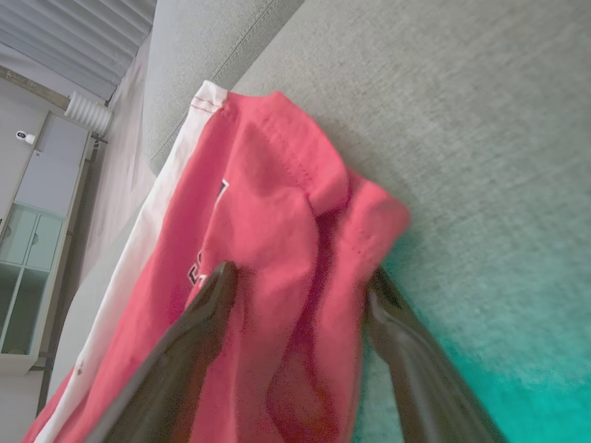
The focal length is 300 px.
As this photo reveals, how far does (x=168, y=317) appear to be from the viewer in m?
0.136

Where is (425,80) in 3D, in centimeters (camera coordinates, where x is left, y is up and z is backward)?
(-4.5, 4.9, -10.9)

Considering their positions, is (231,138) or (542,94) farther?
(231,138)

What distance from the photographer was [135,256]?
0.163 m

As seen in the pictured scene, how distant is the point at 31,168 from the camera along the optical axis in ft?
7.091

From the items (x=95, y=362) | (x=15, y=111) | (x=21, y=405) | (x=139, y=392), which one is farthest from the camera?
(x=15, y=111)

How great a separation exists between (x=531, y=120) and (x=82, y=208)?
3223 mm

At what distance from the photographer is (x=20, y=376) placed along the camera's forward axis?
5.544 feet

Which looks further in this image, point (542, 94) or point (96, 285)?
point (96, 285)

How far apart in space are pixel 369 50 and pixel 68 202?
273.5 centimetres

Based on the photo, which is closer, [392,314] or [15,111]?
[392,314]

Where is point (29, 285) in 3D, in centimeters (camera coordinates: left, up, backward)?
(165.5, -39.7, -179.7)

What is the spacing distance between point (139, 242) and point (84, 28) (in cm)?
398.8

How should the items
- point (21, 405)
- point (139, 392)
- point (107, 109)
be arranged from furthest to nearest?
point (107, 109) > point (21, 405) > point (139, 392)

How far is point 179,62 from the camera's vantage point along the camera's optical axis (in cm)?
46.2

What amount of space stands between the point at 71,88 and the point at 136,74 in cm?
103.8

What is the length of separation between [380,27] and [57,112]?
3.334 meters

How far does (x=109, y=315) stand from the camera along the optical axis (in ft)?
0.508

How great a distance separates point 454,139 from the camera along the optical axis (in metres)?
0.094

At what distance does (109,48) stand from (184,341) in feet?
13.529

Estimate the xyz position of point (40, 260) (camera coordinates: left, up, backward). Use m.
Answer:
(1.652, -0.251, -1.893)

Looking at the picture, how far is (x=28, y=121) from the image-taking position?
2685mm

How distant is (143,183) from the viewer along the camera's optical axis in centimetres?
164.6
